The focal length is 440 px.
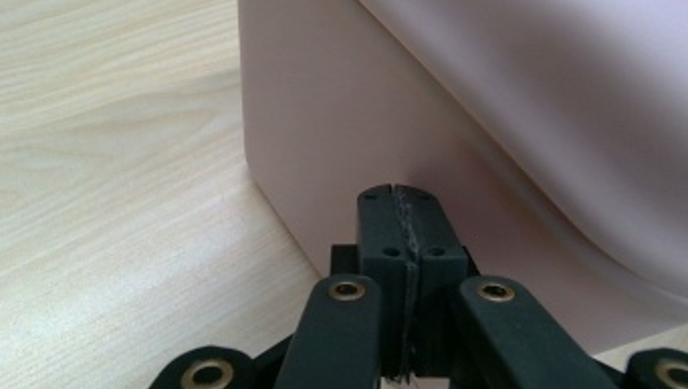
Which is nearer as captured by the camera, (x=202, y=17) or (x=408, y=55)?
(x=408, y=55)

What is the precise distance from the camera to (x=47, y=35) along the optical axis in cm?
24.4

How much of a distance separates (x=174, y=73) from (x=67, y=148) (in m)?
0.069

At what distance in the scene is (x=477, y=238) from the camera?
3.68 inches

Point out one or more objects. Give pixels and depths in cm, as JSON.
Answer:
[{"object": "pink side wall", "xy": [333, 111], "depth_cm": 12.4}]

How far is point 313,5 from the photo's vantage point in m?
0.099

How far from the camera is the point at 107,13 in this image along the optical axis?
263 millimetres

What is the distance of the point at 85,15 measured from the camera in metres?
0.258

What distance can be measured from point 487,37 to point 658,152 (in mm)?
31

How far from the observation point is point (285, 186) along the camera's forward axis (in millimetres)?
184

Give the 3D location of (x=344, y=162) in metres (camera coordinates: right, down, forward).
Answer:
(0.000, -0.010, 0.135)

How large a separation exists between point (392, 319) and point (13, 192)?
187mm

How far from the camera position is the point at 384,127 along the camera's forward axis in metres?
0.102

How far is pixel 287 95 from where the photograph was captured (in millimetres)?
147

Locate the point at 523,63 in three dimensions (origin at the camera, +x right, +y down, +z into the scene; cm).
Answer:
(2.9, -2.1, 7.0)

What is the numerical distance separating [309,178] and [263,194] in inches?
1.98

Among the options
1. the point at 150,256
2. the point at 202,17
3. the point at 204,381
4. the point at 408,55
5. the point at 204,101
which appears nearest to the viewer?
the point at 204,381
